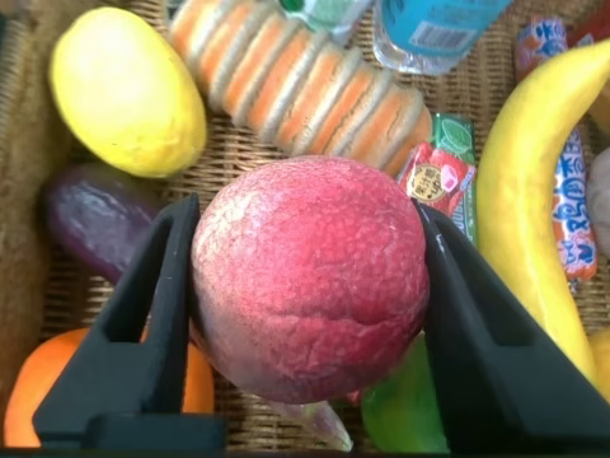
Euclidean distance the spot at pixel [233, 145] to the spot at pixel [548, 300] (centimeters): 17.9
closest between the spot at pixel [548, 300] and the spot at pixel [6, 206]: spot at pixel [6, 206]
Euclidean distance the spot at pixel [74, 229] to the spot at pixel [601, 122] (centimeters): 30.0
